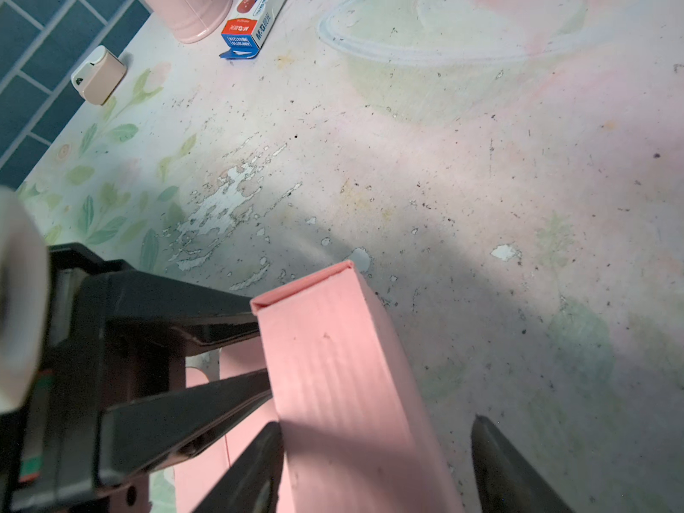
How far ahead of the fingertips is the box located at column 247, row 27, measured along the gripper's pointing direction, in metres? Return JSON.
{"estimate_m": 0.326}

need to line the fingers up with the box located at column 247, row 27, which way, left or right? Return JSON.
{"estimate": "left"}

